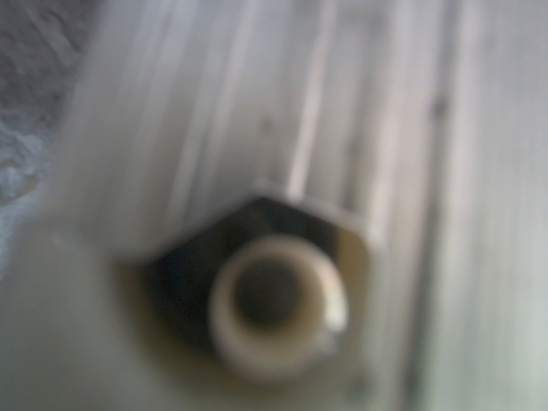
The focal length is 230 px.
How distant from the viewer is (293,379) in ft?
0.12

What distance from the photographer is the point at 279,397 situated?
0.05 meters

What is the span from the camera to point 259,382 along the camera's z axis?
0.166 ft

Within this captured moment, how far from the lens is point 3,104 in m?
0.05

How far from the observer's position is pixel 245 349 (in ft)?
0.12

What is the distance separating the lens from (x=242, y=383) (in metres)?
0.05

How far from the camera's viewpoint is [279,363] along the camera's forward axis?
3.7cm

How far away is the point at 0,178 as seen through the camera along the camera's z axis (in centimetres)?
5.8

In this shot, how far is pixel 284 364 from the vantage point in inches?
1.46
